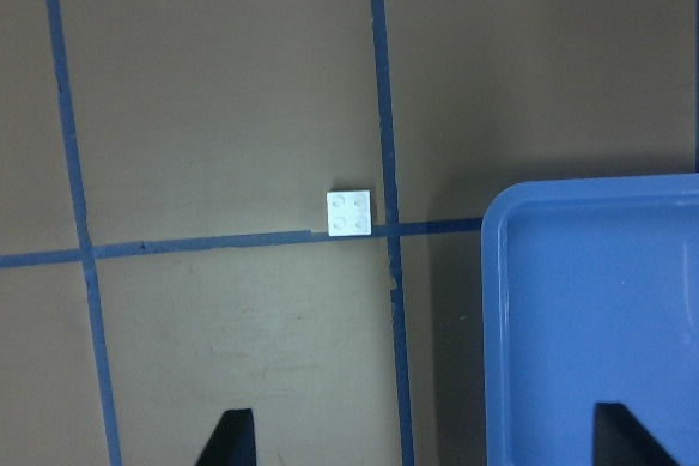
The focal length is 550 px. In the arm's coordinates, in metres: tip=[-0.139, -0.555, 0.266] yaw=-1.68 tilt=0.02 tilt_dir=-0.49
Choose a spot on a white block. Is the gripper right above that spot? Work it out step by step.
White block: pixel (347, 205)
Spot straight below the gripper: (392, 258)
Offset right in the picture ≈ -0.034 m
Offset up in the picture ≈ 0.044 m
Picture right, in the arm's axes = (cos(yaw), sin(yaw)) = (cos(-1.68), sin(-1.68)) = (-0.109, -0.994)
Picture up, in the arm's axes = (-sin(yaw), cos(yaw)) = (0.994, -0.109)
Move = offset right × picture right + offset up × picture up = -0.034 × (-0.109, -0.994) + 0.044 × (0.994, -0.109) = (0.047, 0.029) m
Goal = tip + move = (-0.139, -0.555) + (0.047, 0.029) = (-0.092, -0.526) m
Distance to move = √(0.047² + 0.029²) = 0.055 m
Lined up (within 0.02 m)? 0.055 ≥ 0.02, so no
